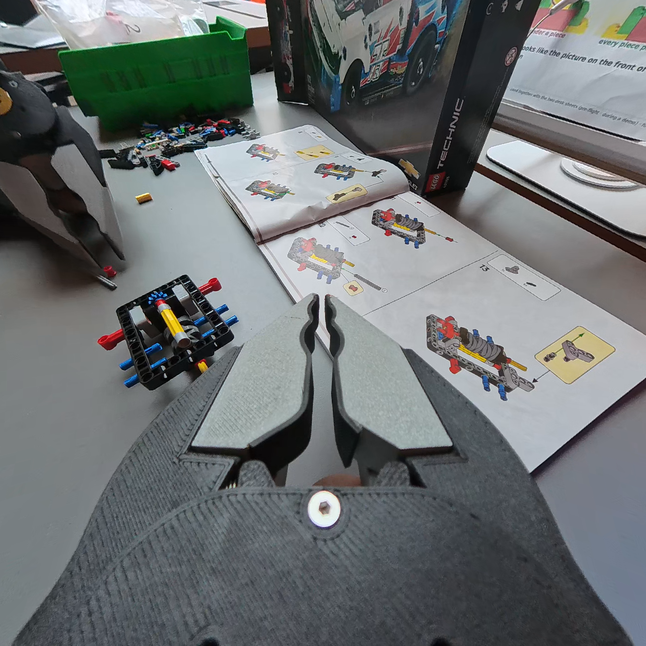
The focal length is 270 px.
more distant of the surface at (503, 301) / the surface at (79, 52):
the surface at (79, 52)
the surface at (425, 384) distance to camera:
8 centimeters
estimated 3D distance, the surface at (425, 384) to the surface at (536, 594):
5 centimeters
